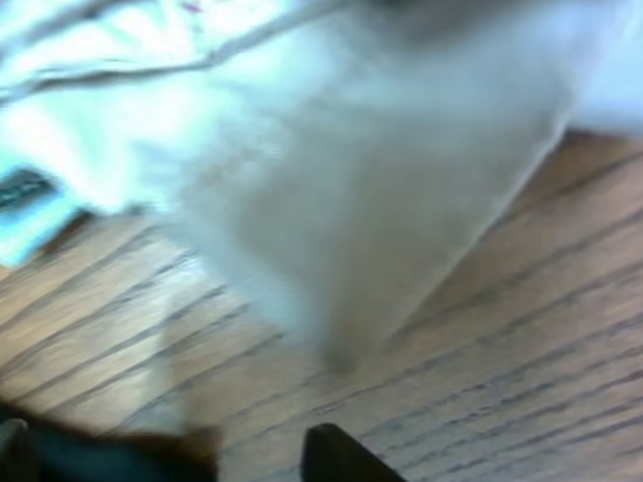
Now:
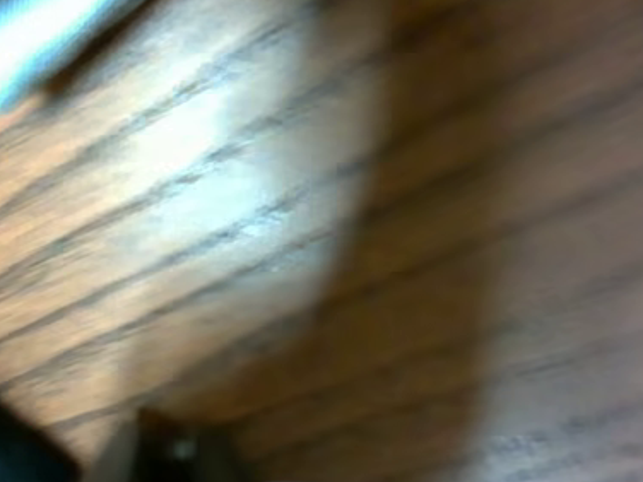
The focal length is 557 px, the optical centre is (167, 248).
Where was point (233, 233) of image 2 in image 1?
[150, 331]
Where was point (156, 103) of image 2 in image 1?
[105, 256]
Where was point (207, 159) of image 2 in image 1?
[134, 289]
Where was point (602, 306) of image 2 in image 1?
[350, 370]
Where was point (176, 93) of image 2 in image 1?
[117, 250]
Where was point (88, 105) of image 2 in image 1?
[67, 256]
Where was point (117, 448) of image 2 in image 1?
on the gripper
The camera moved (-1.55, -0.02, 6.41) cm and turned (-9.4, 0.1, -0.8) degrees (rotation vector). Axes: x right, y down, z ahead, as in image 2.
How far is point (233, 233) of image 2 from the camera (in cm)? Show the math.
In image 1: (150, 331)
Lens distortion: small
With the camera's turn undone = (150, 331) rotated by (9.4, -0.1, 0.8) degrees = (149, 239)
Parallax in x = 149 − 233 = -84 px
Pixels from centre = 149 − 167 = -18 px
Depth = (focal length × move right − pixels from centre × move ahead) / parallax = (557 × (-1.55) − (-18) × 6.41) / (-84) = (-863.35 − (-115.38)) / (-84) = -747.97 / (-84) = 8.9 cm
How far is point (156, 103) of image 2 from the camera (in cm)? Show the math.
In image 1: (105, 256)
Lens distortion: small
With the camera's turn undone = (105, 256) rotated by (9.4, -0.1, 0.8) degrees = (104, 163)
Parallax in y = 163 − 103 = 60 px
Pixels from centre = 163 − 248 = -85 px
Depth = (focal length × move down − pixels from centre × move ahead) / parallax = (557 × (-0.02) − (-85) × 6.41) / 60 = (-11.14 − (-544.85)) / 60 = 533.71 / 60 = 8.9 cm
